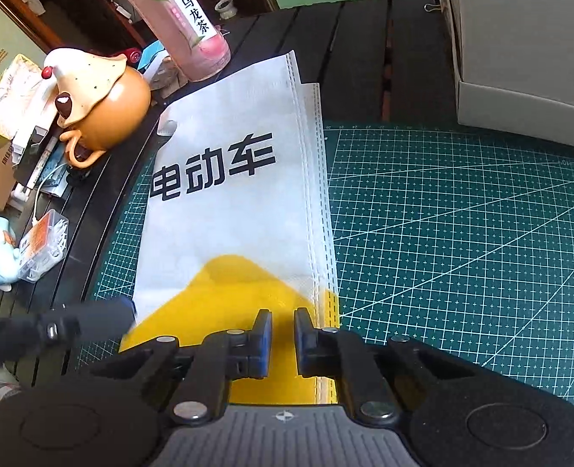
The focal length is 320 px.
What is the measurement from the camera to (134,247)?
0.799 ft

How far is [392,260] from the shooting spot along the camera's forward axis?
16.8 centimetres

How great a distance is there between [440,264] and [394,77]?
0.539ft

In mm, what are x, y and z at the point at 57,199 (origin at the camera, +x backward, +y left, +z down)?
(-345, 309, -49)

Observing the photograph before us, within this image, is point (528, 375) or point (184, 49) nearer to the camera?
point (528, 375)

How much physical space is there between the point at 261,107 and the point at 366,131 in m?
0.085

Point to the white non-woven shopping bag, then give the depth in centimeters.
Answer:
(239, 184), 22.0 centimeters

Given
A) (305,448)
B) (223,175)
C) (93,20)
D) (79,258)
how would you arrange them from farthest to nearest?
(93,20), (79,258), (223,175), (305,448)

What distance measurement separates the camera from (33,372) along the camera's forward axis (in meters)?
0.236

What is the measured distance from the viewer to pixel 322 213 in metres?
0.195

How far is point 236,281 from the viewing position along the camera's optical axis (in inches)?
7.57

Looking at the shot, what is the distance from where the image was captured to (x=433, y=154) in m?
0.187

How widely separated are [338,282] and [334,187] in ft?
0.208

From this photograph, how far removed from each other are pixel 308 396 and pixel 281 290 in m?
0.063

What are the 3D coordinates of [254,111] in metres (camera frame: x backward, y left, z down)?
(-0.237, 0.025, -0.096)

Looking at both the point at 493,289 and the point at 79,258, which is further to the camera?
the point at 79,258

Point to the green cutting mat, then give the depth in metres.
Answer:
(477, 223), 0.158 metres

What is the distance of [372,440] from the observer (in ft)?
0.144

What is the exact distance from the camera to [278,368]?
151 millimetres
